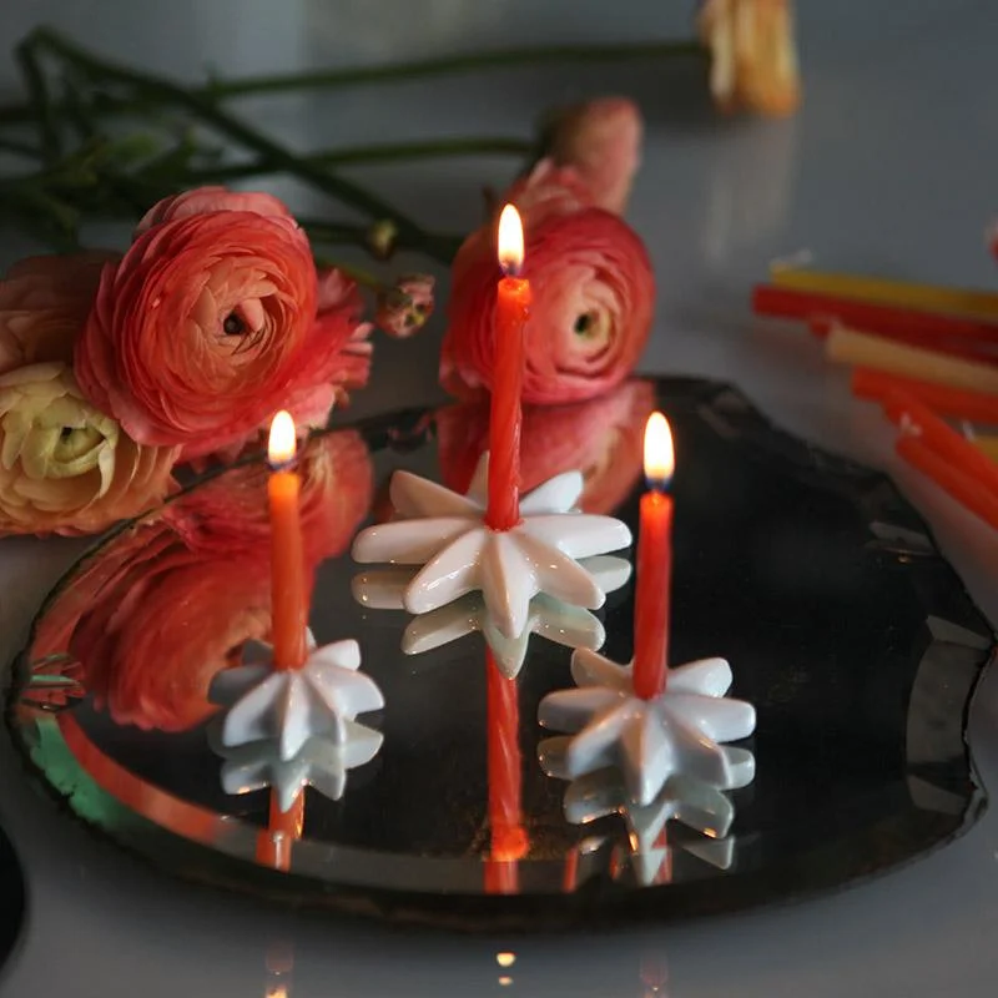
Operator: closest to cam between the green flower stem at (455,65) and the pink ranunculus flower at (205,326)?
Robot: the pink ranunculus flower
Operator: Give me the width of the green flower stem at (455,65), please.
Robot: ~0.5cm
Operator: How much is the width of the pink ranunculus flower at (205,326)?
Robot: ~5.6cm
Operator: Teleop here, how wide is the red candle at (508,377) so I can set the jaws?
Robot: ~0.6cm
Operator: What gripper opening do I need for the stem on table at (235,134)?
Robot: ~0.5cm
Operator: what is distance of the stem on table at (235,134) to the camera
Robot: ~66.7cm
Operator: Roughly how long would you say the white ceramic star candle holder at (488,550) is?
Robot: ~5.7cm
